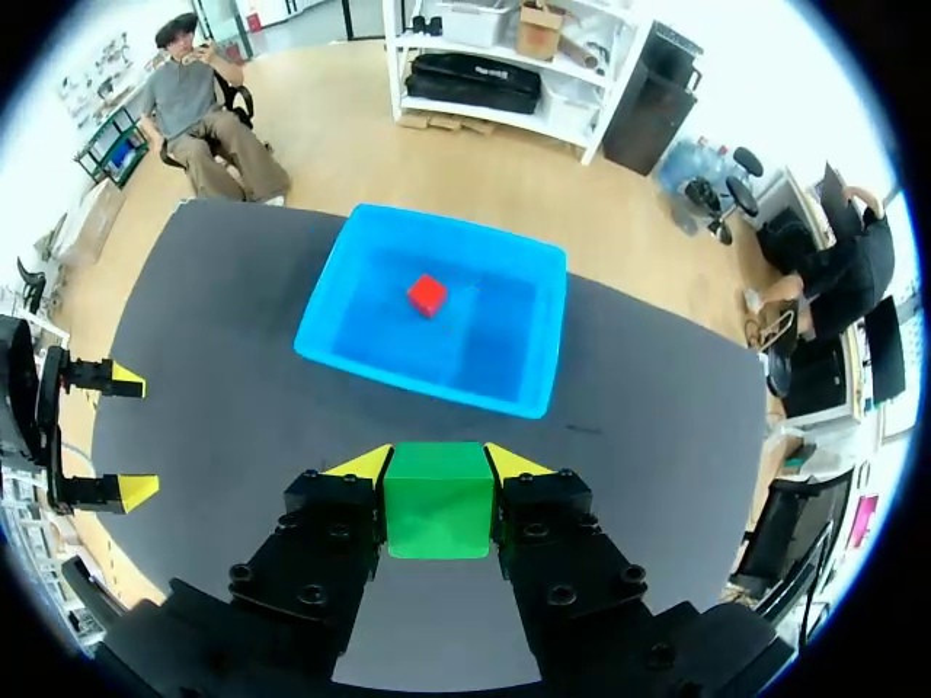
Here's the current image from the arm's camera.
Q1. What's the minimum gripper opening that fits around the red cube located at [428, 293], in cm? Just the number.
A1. 3.7

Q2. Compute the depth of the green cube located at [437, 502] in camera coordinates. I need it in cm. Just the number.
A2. 8.7

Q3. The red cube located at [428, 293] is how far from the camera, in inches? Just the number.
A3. 12.1

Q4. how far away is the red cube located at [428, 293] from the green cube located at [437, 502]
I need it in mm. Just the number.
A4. 242

